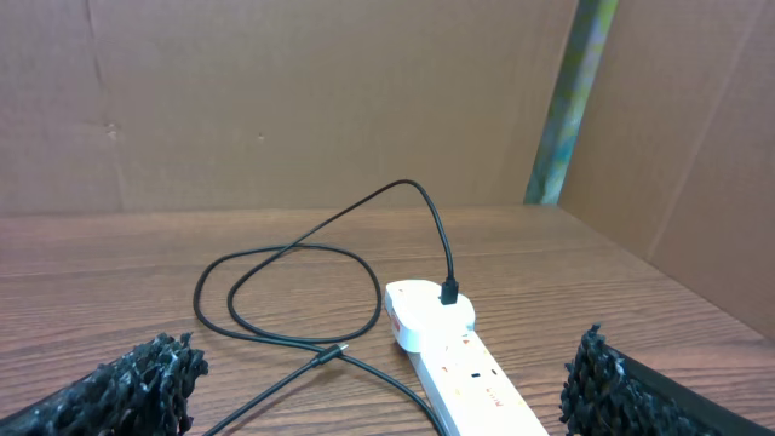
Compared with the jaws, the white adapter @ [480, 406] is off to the right.
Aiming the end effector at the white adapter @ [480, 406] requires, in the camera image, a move down.
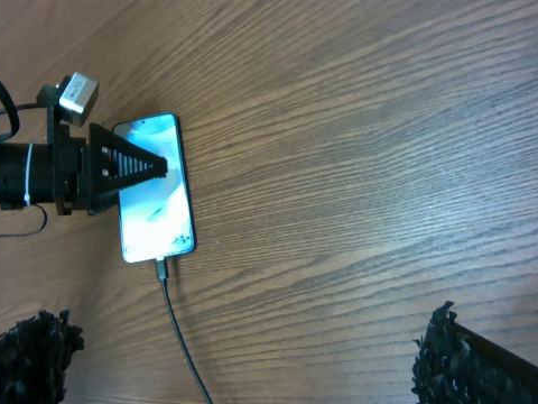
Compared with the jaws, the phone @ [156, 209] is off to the left.
